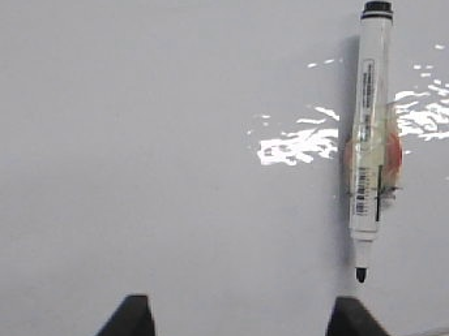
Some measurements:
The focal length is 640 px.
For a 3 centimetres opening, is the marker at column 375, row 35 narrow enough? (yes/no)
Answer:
yes
